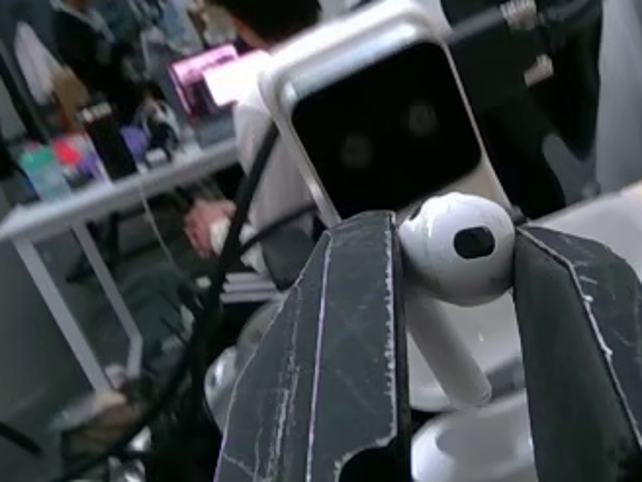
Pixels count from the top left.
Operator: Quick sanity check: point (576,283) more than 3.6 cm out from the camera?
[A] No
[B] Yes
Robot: B
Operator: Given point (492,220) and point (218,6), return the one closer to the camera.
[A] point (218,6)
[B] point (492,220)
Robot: B
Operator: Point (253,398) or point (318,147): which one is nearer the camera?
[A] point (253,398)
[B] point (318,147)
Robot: A
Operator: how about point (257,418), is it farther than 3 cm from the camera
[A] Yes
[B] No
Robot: A
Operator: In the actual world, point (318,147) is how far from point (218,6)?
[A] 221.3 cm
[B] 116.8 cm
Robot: B
